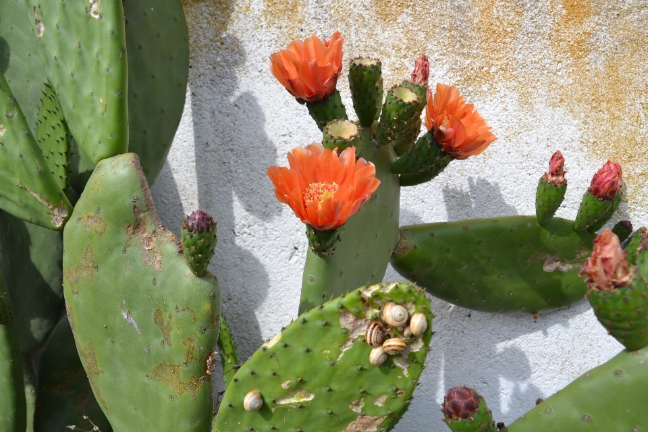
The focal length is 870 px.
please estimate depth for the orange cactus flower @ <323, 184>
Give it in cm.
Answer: 72.5
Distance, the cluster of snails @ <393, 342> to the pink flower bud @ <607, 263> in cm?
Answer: 17.1
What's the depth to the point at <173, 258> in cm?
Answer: 76.5
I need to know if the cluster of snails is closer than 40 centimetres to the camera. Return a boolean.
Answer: False
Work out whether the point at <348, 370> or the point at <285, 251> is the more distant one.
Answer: point at <285, 251>
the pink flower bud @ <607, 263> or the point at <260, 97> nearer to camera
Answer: pink flower bud @ <607, 263>
